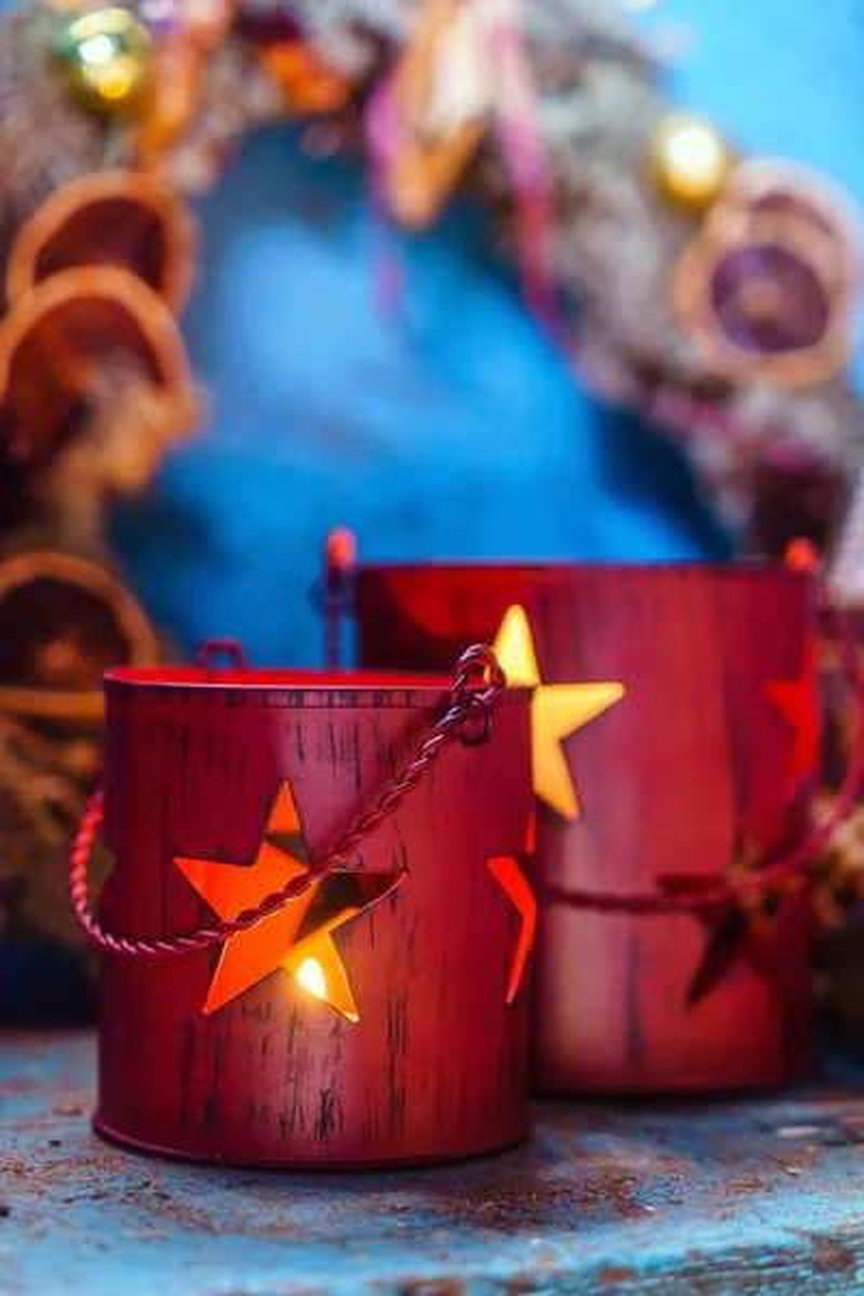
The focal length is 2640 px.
Let's figure out how wide the small gold bauble seen at x=690, y=163 is.
[1] 0.012 metres [2] 0.026 metres
2
Please estimate the real-world length of the lantern rim seen at x=588, y=567, taking its longest visible dimension.
[1] 0.094 metres [2] 0.315 metres [3] 0.172 metres
1
Tell me the actual length of the lantern base seen at x=309, y=1161.
[1] 0.169 metres [2] 0.077 metres
2
Would you say the star-shaped cutout seen at x=288, y=923 is wider than 0.08 metres?
[1] Yes [2] No
2
Tell me the actual length of the red metal lantern seen at x=649, y=802.
[1] 0.110 metres [2] 0.024 metres [3] 0.051 metres
1
